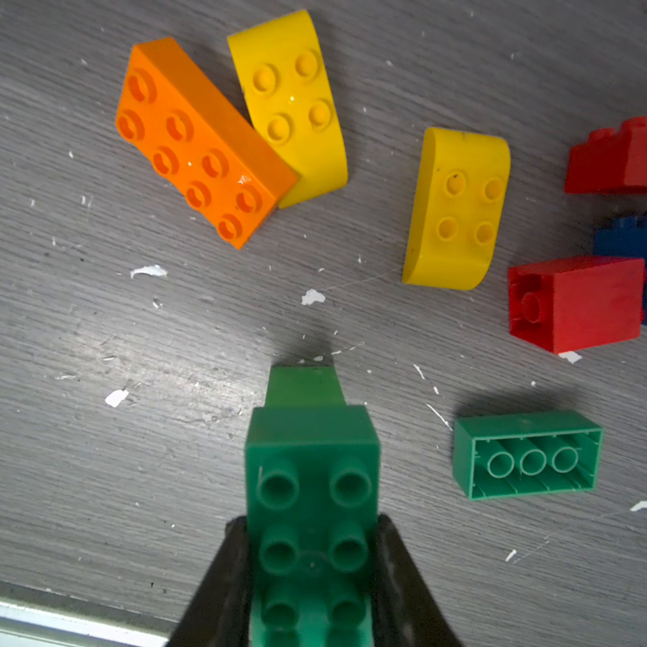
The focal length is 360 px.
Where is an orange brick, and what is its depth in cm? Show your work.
Position in the image: (202, 146)
Edges: (158, 173), (232, 106)
Span in the image = √((232 − 158)² + (173 − 106)²) = 100 px
True span ≈ 3.6 cm
Depth = focal length × true span ÷ span in the image = 360 × 3.6 ÷ 100 = 13.0 cm
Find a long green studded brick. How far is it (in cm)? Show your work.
Position in the image: (310, 446)
Edges: (247, 507), (376, 507)
Span in the image = 376 − 247 = 129 px
True span ≈ 3.0 cm
Depth = focal length × true span ÷ span in the image = 360 × 3.0 ÷ 129 = 8.4 cm
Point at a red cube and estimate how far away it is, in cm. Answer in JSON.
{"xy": [577, 300], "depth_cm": 14.5}
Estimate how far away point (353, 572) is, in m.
0.087
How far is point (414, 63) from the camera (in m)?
0.151
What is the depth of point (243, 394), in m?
0.179
